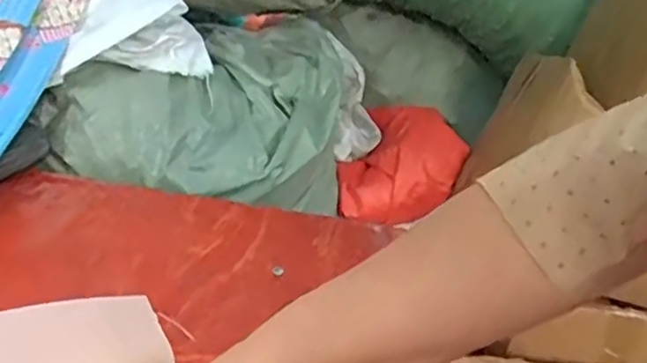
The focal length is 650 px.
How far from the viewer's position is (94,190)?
0.664 meters

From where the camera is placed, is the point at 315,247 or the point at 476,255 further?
the point at 315,247

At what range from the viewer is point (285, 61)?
3.179ft

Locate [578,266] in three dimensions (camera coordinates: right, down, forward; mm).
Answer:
(98, 33, 251)

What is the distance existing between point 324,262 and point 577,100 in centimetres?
48.0

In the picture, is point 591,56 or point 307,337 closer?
point 307,337

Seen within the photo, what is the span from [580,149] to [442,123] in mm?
894

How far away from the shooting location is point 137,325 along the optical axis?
13.17 inches

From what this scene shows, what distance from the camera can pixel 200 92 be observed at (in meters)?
0.770

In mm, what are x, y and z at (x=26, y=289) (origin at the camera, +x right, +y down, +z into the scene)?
(-242, 88, 530)

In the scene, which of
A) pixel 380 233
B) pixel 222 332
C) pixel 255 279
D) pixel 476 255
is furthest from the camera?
pixel 380 233

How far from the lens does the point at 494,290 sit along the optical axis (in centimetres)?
26.2

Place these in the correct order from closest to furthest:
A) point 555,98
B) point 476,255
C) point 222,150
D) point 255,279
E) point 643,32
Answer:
point 476,255 → point 255,279 → point 222,150 → point 555,98 → point 643,32

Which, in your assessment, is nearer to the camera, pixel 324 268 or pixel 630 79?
pixel 324 268

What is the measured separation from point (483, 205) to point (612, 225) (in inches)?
1.89

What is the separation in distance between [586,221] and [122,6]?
600 millimetres

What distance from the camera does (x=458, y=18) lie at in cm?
114.0

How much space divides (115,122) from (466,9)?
0.660 m

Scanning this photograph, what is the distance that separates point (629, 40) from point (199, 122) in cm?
73.0

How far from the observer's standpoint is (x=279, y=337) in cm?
27.6

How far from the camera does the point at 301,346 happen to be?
27.5 centimetres

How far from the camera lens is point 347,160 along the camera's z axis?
1.135 metres

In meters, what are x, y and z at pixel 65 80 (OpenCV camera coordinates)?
(-0.277, -0.108, 0.699)
